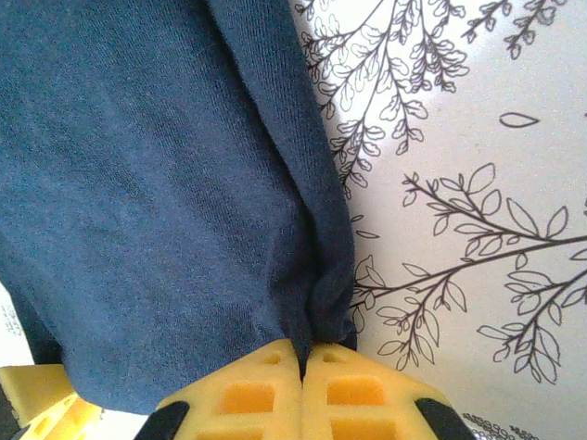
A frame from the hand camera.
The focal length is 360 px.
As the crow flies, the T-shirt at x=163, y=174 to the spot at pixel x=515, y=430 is 108mm.
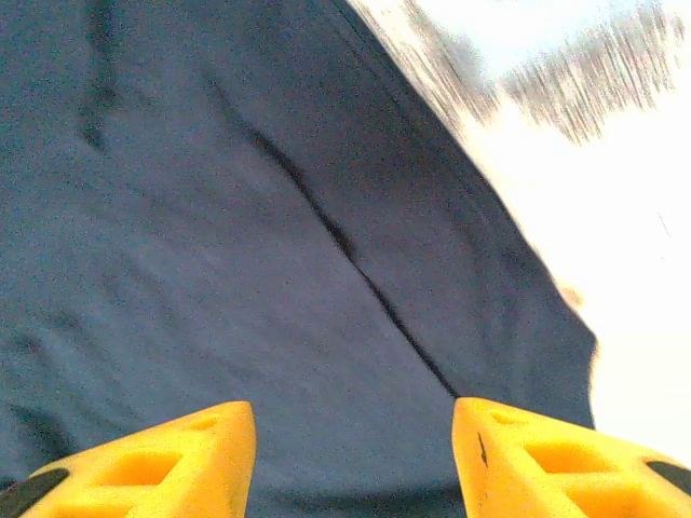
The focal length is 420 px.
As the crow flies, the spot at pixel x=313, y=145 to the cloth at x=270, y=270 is 56mm.
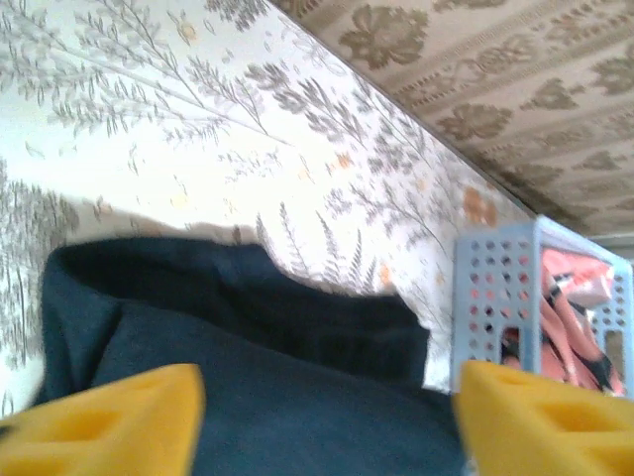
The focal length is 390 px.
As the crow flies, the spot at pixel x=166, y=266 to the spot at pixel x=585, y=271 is 455mm.
